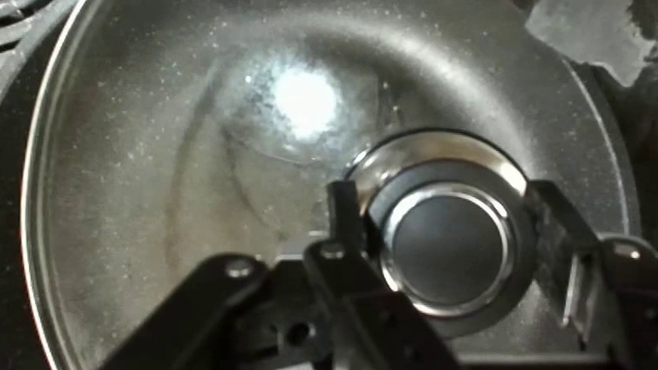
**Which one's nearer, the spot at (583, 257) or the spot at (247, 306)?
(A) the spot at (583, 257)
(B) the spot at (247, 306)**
(B) the spot at (247, 306)

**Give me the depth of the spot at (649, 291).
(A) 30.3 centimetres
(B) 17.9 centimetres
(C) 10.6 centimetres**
(C) 10.6 centimetres

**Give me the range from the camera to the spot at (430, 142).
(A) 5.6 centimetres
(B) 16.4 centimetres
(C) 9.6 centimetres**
(B) 16.4 centimetres

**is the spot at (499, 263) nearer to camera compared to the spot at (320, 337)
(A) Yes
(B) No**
(B) No

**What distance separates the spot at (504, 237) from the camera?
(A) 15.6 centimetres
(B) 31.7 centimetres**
(A) 15.6 centimetres

